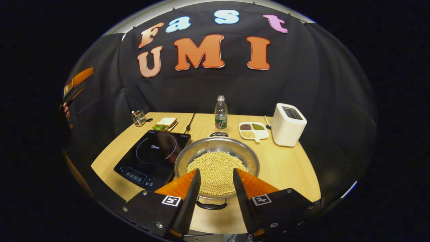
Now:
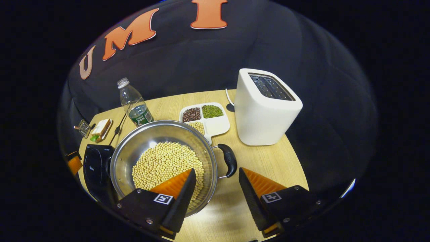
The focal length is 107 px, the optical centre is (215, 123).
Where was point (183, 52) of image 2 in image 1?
[241, 85]
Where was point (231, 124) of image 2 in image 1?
[269, 134]
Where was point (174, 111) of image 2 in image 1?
[234, 123]
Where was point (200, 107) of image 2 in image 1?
[250, 124]
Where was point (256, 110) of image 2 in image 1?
[285, 125]
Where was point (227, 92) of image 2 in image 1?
[266, 118]
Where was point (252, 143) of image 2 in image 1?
[281, 144]
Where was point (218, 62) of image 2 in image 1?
[262, 96]
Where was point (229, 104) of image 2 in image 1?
[267, 125]
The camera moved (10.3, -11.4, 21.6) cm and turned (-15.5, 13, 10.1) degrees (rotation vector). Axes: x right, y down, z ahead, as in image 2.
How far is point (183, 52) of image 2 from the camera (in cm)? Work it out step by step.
Same point in image 1: (241, 85)
Lens distortion: too large to triangulate
Depth by eye ≈ 35.6 cm
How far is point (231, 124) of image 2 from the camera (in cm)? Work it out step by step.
Same point in image 1: (269, 134)
Lens distortion: too large to triangulate
Depth by eye ≈ 32.0 cm
